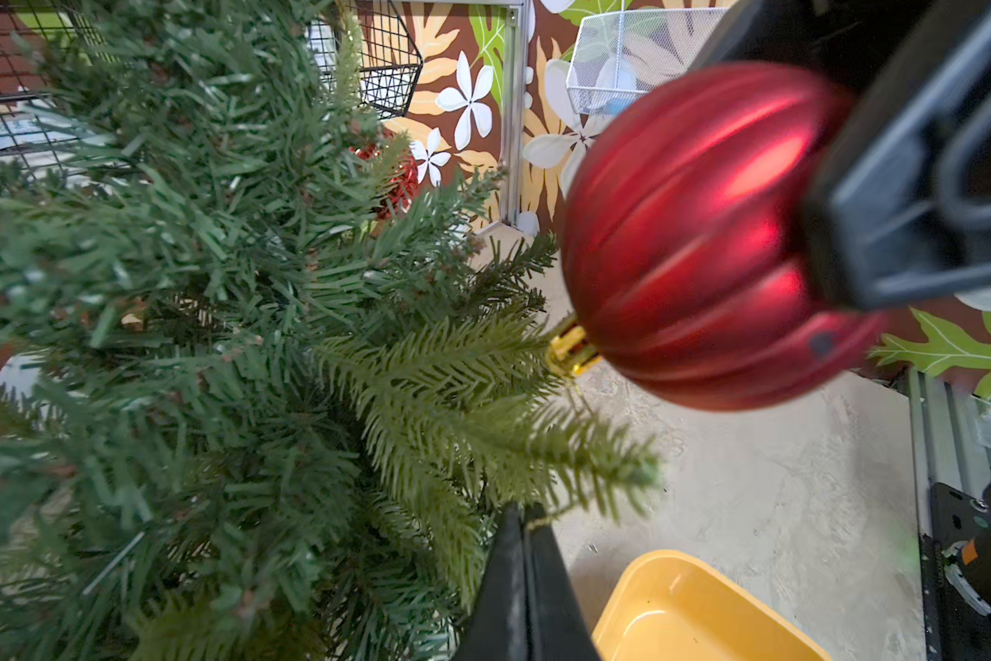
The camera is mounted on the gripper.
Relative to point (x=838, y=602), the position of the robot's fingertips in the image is higher.
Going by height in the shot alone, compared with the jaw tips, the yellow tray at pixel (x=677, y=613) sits lower.
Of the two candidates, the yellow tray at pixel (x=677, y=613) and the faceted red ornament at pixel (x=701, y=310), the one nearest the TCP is the faceted red ornament.
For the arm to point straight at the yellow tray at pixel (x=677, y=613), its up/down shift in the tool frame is 26.5 cm down.
